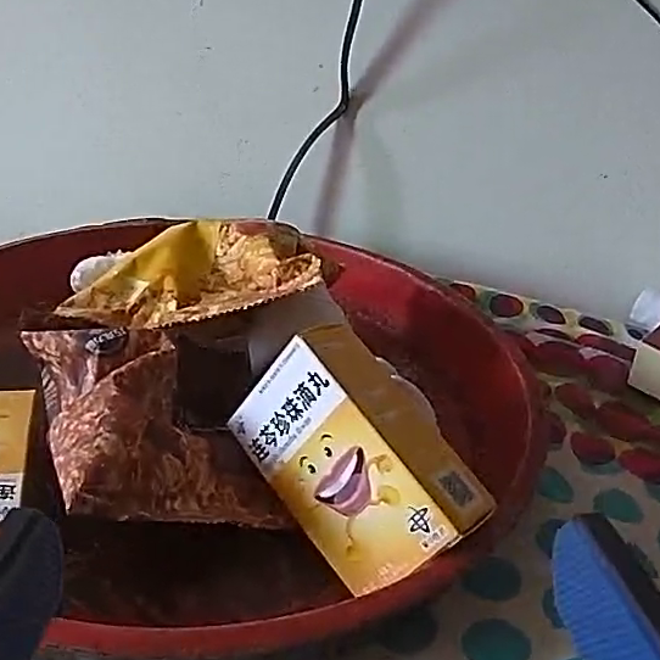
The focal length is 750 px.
Sanity check: how long is the small yellow box near (x=341, y=437) really? Report lengths in metres. Format: JSON

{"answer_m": 0.083}

What's the straight distance from the small yellow box near (x=341, y=437) over to the round red tray near (x=166, y=603)? Report lengths in metres. Format: JSON

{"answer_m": 0.087}

Estimate the small yellow box near (x=341, y=437)'s real width, not how big it looks in the image. Report lengths in metres. Format: JSON

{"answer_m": 0.058}

Work out how far the round red tray near (x=166, y=603) is from the camera's viewpoint. Report lengths in metres. Format: JSON

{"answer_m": 0.247}

